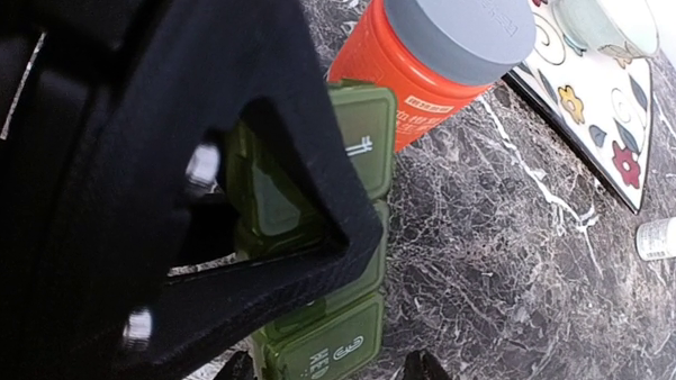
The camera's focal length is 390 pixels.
Question: If a tape measure were stretched from the white bottle seen at <654, 233> to the orange bottle seen at <449, 25>, which way would it unroll in the image, right or left?
A. right
B. left
Answer: B

Question: Moving the orange bottle seen at <449, 25> the greatest distance sideways to touch a side border, which border, left or right, would it touch?
A. right
B. left
Answer: B

Question: Treated as a south-up map, would the orange bottle seen at <449, 25> lie to the south of the white bottle seen at <654, 233>?
A. yes
B. no
Answer: A

Question: Moving straight from the camera at a steady speed, which of the orange bottle seen at <449, 25> or the white bottle seen at <654, 233> would be reached sooner?
A. the white bottle
B. the orange bottle
Answer: B

